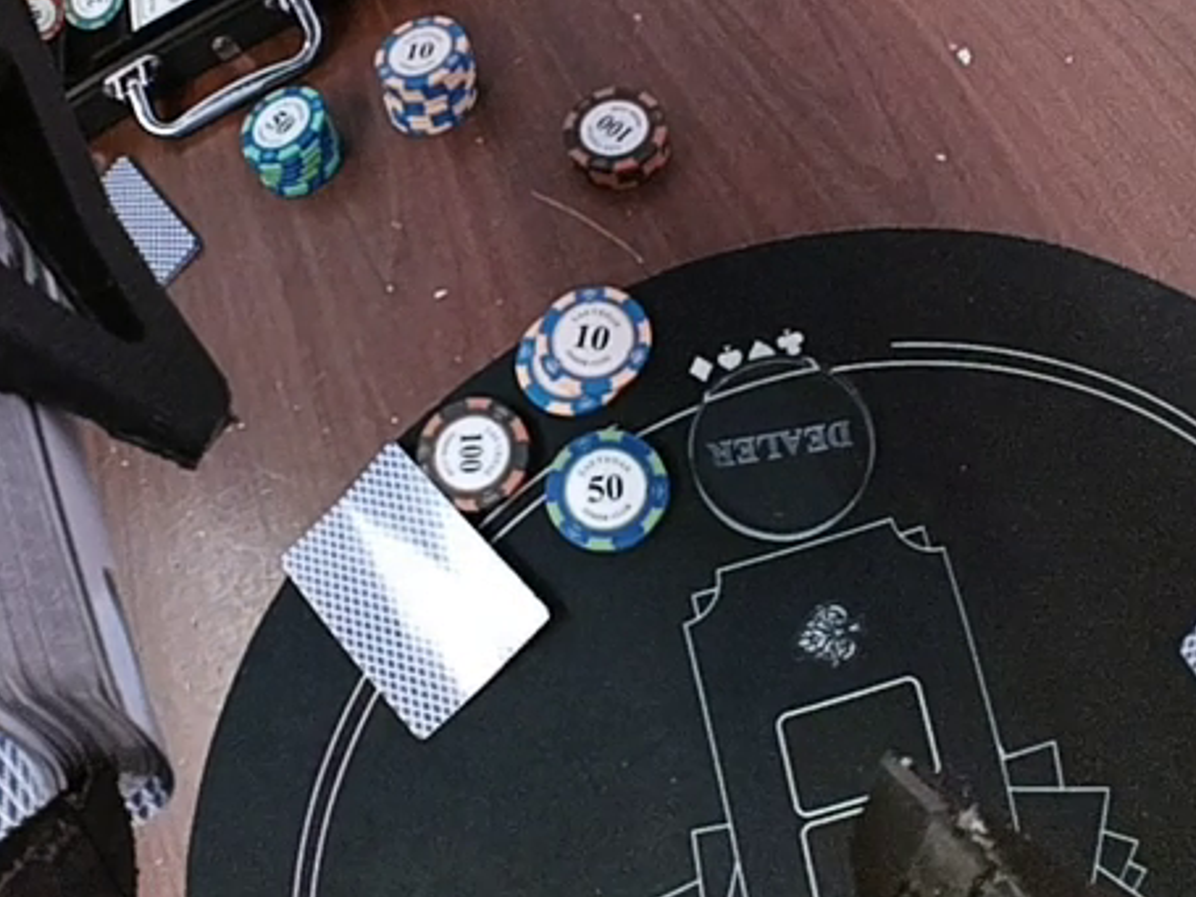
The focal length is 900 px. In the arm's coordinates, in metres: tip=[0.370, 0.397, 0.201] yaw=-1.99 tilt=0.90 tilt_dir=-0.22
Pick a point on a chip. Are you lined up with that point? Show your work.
Chip: at (608, 480)
Spot straight below the gripper: (647, 789)
Error right in the image ≈ -0.006 m
Error up in the image ≈ 0.099 m
Image right, in the arm's axes = (cos(yaw), sin(yaw)) = (cos(-1.99), sin(-1.99)) = (-0.407, -0.913)
Image up, in the arm's axes = (-sin(yaw), cos(yaw)) = (0.913, -0.407)
Move = error right · image right + error up · image up = -0.006 · (-0.407, -0.913) + 0.099 · (0.913, -0.407) = (0.093, -0.035) m
Goal = tip + move = (0.370, 0.397) + (0.093, -0.035) = (0.463, 0.362) m
Length of the move = √(0.093² + (-0.035)²) = 0.099 m
Lined up (within 0.02 m)? 0.099 ≥ 0.02, so no
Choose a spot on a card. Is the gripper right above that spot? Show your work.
Card: at (403, 580)
Spot straight below the gripper: (647, 789)
Error right in the image ≈ -0.078 m
Error up in the image ≈ 0.072 m
Image right, in the arm's axes = (cos(yaw), sin(yaw)) = (cos(-1.99), sin(-1.99)) = (-0.407, -0.913)
Image up, in the arm's axes = (-sin(yaw), cos(yaw)) = (0.913, -0.407)
Move = error right · image right + error up · image up = -0.078 · (-0.407, -0.913) + 0.072 · (0.913, -0.407) = (0.097, 0.042) m
Goal = tip + move = (0.370, 0.397) + (0.097, 0.042) = (0.467, 0.439) m
Length of the move = √(0.097² + 0.042²) = 0.106 m
Lined up (within 0.02 m)? 0.106 ≥ 0.02, so no
